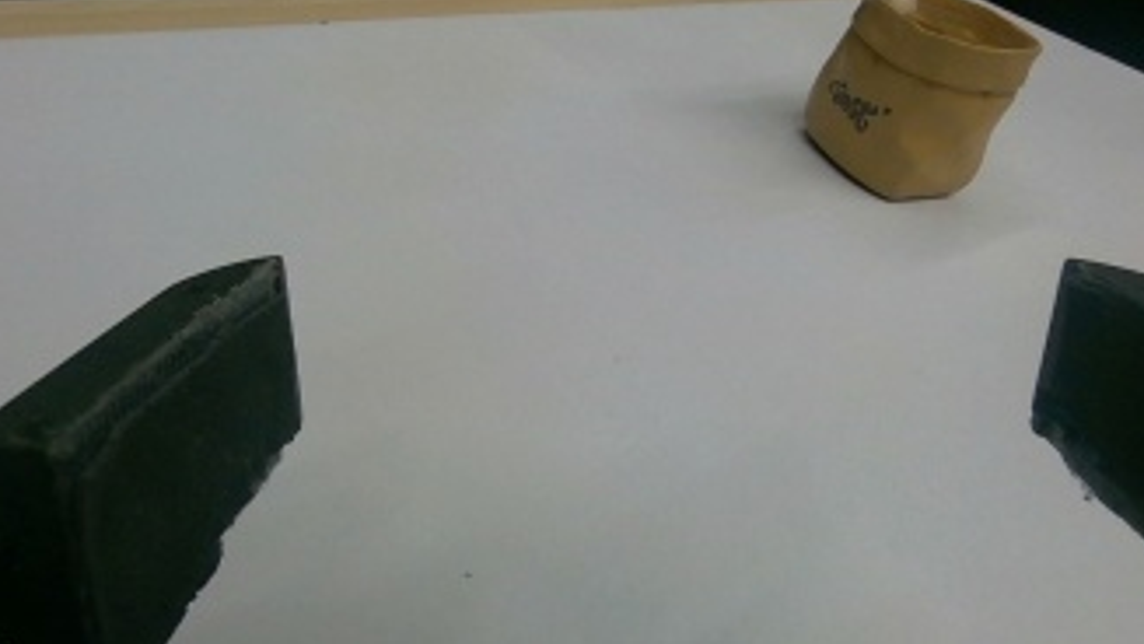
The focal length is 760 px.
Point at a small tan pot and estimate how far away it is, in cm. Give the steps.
Pixel: (925, 68)
Opposite edges: (836, 50), (991, 131)
Span in pixels = √((991 − 836)² + (131 − 50)²) = 175 px
Actual span ≈ 7.6 cm
Distance = focal length × actual span ÷ span in pixels = 760 × 7.6 ÷ 175 = 33.0 cm
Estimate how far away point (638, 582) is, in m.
0.178
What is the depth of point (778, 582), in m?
0.184
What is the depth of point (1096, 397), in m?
0.078
